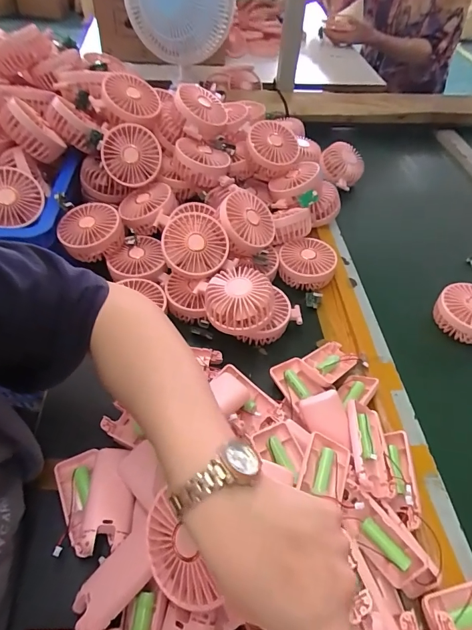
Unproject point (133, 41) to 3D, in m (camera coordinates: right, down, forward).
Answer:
(-0.249, -0.665, 0.931)

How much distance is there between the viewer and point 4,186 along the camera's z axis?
19.97 inches

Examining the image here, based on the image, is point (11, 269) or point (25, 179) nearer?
point (11, 269)

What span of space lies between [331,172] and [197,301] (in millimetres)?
411

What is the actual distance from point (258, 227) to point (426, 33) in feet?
3.51

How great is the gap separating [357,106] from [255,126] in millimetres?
437

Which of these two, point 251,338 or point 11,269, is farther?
point 251,338

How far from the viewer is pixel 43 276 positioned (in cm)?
29.7

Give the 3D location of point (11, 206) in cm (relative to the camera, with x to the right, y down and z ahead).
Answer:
(-29.7, -14.3, 50.7)

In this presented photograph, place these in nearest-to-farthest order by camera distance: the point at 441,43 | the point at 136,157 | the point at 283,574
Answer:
the point at 283,574 → the point at 136,157 → the point at 441,43

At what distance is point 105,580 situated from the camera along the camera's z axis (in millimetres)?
327

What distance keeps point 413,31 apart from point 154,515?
146.3cm

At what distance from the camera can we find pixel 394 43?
1.18m

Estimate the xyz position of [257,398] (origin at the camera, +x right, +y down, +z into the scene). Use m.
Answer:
(0.024, 0.096, 0.439)

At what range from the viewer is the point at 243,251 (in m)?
0.55

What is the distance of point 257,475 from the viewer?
0.24 metres

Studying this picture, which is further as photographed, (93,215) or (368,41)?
(368,41)

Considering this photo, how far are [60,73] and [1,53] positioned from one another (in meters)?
0.10

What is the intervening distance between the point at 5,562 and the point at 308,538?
0.25m

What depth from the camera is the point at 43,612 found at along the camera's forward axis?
1.067 feet

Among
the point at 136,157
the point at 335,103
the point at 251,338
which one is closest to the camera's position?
the point at 251,338

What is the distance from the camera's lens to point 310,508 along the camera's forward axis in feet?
0.81

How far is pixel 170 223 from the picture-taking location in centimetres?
50.8
